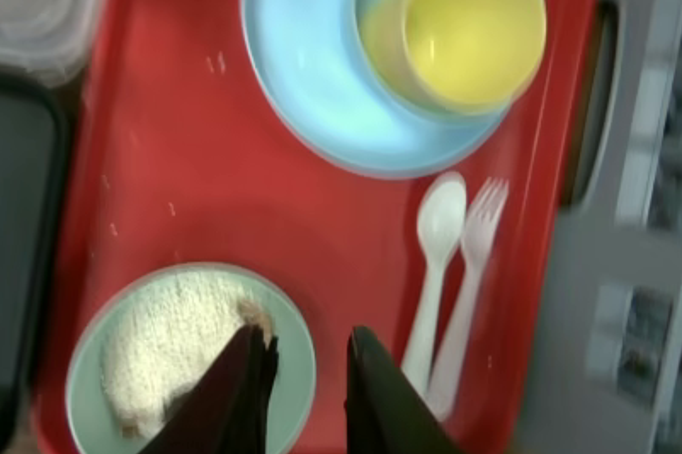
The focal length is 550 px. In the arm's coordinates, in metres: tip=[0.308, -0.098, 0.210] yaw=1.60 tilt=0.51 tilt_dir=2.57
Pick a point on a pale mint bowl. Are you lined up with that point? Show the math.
Pale mint bowl: pixel (288, 393)
Spot straight below the gripper: (187, 200)
Gap right in the image ≈ 0.053 m
Gap up in the image ≈ -0.105 m
Image right, in the arm's axes = (cos(yaw), sin(yaw)) = (cos(1.60), sin(1.60)) = (-0.029, 1.000)
Image up, in the arm's axes = (-sin(yaw), cos(yaw)) = (-1.000, -0.029)
Move = gap right × image right + gap up × image up = 0.053 × (-0.029, 1.000) + (-0.105) × (-1.000, -0.029) = (0.103, 0.056) m
New position = tip + move = (0.308, -0.098) + (0.103, 0.056) = (0.411, -0.042) m
Distance to move = √(0.103² + 0.056²) = 0.117 m
Lined up (within 0.02 m)? 0.117 ≥ 0.02, so no
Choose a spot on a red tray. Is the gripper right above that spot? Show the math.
Red tray: pixel (201, 187)
Spot straight below the gripper: (187, 200)
Gap right in the image ≈ 0.008 m
Gap up in the image ≈ 0.007 m
Image right, in the arm's axes = (cos(yaw), sin(yaw)) = (cos(1.60), sin(1.60)) = (-0.029, 1.000)
Image up, in the arm's axes = (-sin(yaw), cos(yaw)) = (-1.000, -0.029)
Move = gap right × image right + gap up × image up = 0.008 × (-0.029, 1.000) + 0.007 × (-1.000, -0.029) = (-0.007, 0.008) m
New position = tip + move = (0.308, -0.098) + (-0.007, 0.008) = (0.301, -0.090) m
Distance to move = √((-0.007)² + 0.008²) = 0.011 m
Lined up (within 0.02 m)? 0.011 < 0.02, so yes
